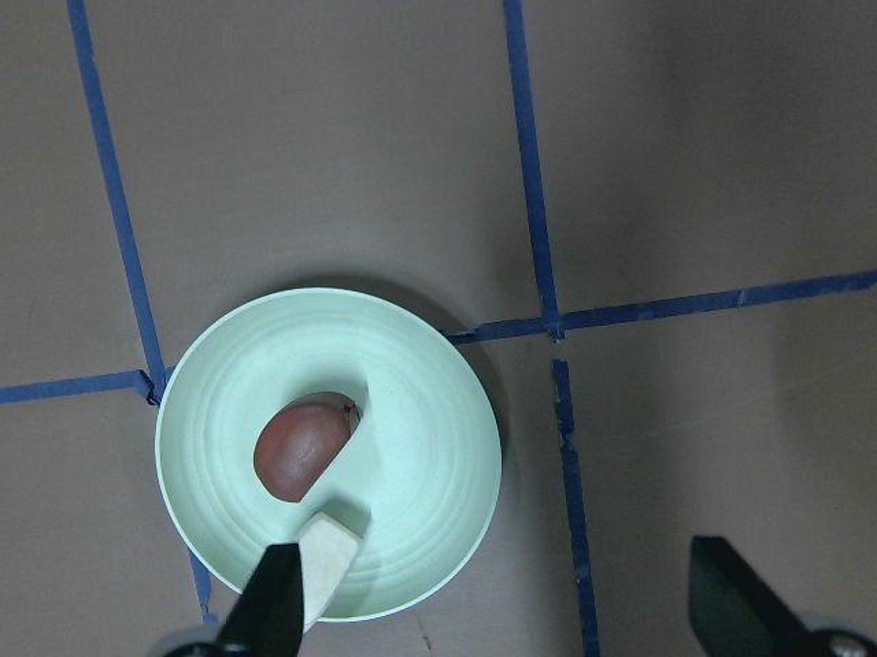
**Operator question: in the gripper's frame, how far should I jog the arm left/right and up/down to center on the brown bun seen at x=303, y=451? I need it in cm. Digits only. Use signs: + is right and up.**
(-9.1, -3.1)

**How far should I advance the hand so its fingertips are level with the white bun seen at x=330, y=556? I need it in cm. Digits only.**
21.4

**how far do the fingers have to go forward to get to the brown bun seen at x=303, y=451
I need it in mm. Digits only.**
191

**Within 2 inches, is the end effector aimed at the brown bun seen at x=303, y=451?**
No.

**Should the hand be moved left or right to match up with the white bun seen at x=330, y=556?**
left

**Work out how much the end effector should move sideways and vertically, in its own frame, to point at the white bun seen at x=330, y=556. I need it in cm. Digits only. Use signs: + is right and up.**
(-8.2, -10.4)

